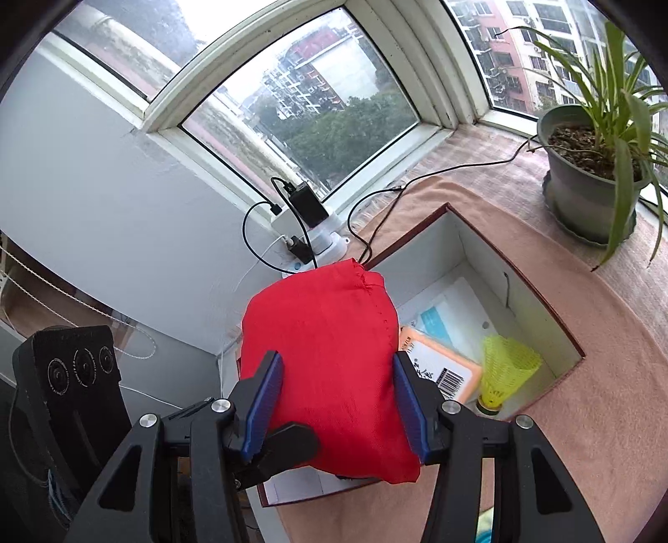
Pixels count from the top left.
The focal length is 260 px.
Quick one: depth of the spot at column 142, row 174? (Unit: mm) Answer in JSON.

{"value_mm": 262}

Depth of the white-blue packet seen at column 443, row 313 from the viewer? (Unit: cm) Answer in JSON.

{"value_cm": 26.6}

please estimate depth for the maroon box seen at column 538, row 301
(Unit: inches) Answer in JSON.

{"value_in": 5.6}

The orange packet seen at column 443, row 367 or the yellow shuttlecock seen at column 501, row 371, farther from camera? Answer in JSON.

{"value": "orange packet"}

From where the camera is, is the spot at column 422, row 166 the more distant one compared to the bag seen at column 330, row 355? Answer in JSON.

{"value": true}

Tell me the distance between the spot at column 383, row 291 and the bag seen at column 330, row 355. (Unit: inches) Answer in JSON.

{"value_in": 1.7}

